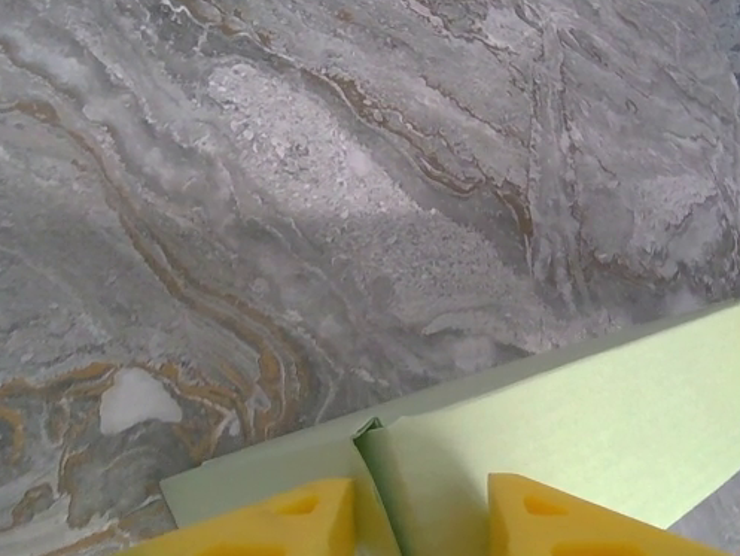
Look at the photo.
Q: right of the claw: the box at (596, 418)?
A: Yes.
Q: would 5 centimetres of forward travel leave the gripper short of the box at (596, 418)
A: No.
